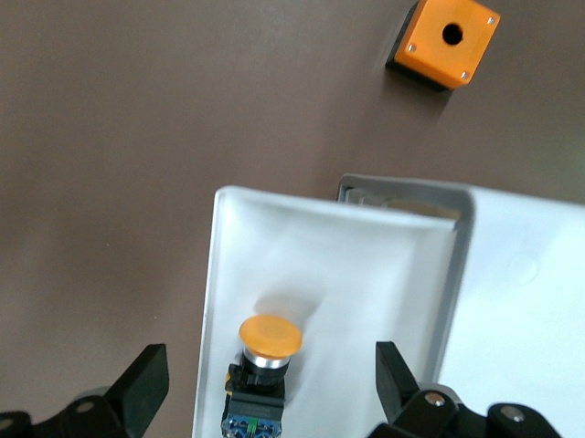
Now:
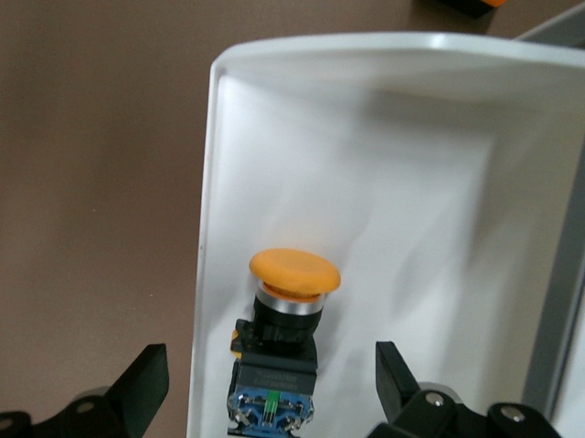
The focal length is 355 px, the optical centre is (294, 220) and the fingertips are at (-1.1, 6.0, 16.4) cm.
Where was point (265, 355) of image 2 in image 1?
[249, 393]
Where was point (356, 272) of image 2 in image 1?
[314, 335]
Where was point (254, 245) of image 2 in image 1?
[244, 310]
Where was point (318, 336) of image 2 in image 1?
[287, 376]
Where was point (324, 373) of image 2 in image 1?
[291, 402]
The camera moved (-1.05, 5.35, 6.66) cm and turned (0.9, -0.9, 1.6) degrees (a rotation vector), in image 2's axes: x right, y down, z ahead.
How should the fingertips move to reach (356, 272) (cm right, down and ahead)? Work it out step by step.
Match in image 1: (314, 335)
Lens distortion: small
Corrected for the turn = (314, 335) rotated by (-0.9, 0.9, -1.6) degrees = (323, 341)
Disparity in y = 341 − 272 = 69 px
Pixels from centre = 341 − 220 = 121 px
Depth = (focal length × move down − pixels from centre × move ahead) / disparity = (355 × 5.35 − 121 × 6.66) / 69 = (1899.25 − 805.86) / 69 = 1093.39 / 69 = 15.8 cm
Right of the camera = (x − centre x) × depth / focal length = (356 − 294) × 15.8 / 355 = 2.8 cm
Down from the camera = (y − centre y) × depth / focal length = (272 − 220) × 15.8 / 355 = 2.3 cm
Offset = (right, down, depth) − fingertips = (2.8, 2.3, 15.8) − (-1.1, 6.0, 16.4) = (3.9, -3.7, -0.6) cm
Between the fingers? no
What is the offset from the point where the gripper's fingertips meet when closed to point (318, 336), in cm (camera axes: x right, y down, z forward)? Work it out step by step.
Match in image 1: (287, 376)
Lens distortion: small
Corrected for the turn = (287, 376) rotated by (-0.9, 0.9, -1.6) degrees = (297, 383)
Disparity in y = 383 − 336 = 47 px
Pixels from centre = 383 − 220 = 163 px
Depth = (focal length × move down − pixels from centre × move ahead) / disparity = (355 × 5.35 − 163 × 6.66) / 47 = (1899.25 − 1085.58) / 47 = 813.67 / 47 = 17.3 cm
Right of the camera = (x − centre x) × depth / focal length = (318 − 294) × 17.3 / 355 = 1.2 cm
Down from the camera = (y − centre y) × depth / focal length = (336 − 220) × 17.3 / 355 = 5.7 cm
Offset = (right, down, depth) − fingertips = (1.2, 5.7, 17.3) − (-1.1, 6.0, 16.4) = (2.3, -0.3, 0.9) cm
Between the fingers? maybe
